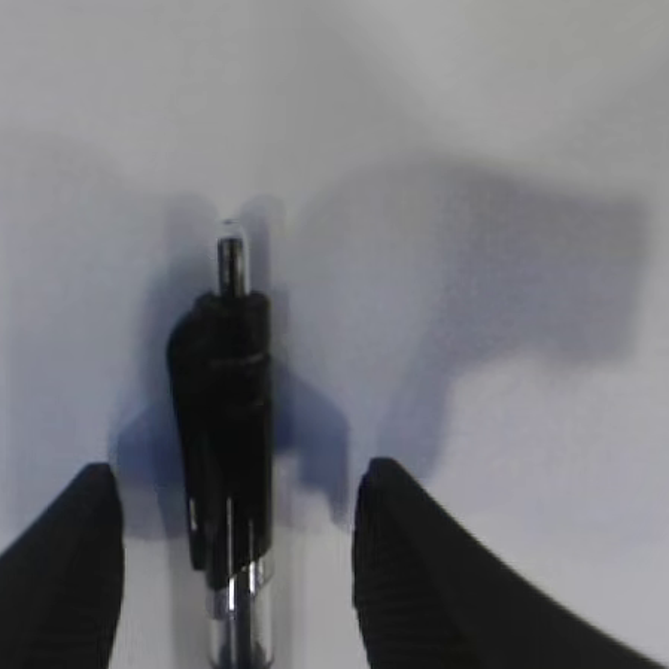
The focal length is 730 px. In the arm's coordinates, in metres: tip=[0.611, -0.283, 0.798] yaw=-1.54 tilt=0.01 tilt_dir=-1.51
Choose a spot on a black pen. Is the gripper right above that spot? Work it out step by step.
Black pen: pixel (219, 361)
Where the gripper would land: (234, 482)
Error right in the picture ≈ -0.002 m
Error up in the picture ≈ 0.025 m
Picture right, in the arm's axes = (cos(yaw), sin(yaw)) = (cos(-1.54), sin(-1.54)) = (0.031, -1.000)
Picture up, in the arm's axes = (-sin(yaw), cos(yaw)) = (1.000, 0.031)
Move = error right · picture right + error up · picture up = -0.002 · (0.031, -1.000) + 0.025 · (1.000, 0.031) = (0.025, 0.003) m
Target = tip + move = (0.611, -0.283) + (0.025, 0.003) = (0.636, -0.280) m
Distance to move = √(0.025² + 0.003²) = 0.025 m
Lined up (within 0.02 m)? 0.025 ≥ 0.02, so no
